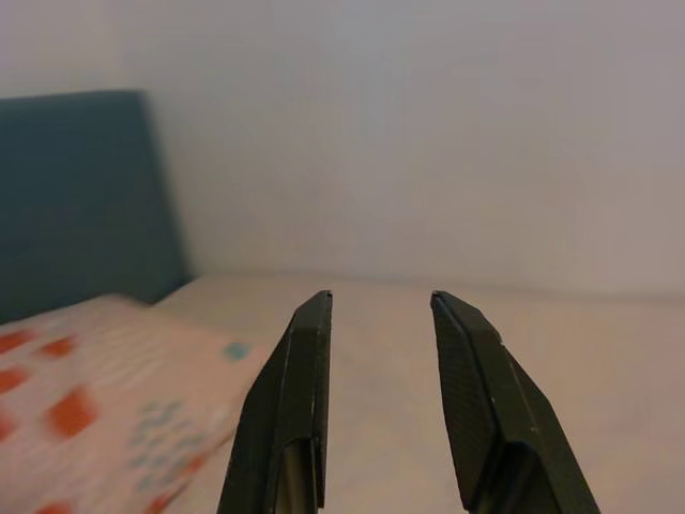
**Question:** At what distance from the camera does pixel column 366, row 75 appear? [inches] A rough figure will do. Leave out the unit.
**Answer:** 32

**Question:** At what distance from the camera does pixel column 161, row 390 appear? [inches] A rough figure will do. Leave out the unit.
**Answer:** 22

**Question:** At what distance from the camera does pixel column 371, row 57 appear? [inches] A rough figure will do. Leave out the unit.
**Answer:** 32

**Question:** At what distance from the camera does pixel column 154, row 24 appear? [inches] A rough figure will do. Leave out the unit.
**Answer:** 33

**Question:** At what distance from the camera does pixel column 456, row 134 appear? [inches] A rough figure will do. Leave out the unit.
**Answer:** 32

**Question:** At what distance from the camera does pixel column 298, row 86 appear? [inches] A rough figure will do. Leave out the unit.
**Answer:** 33

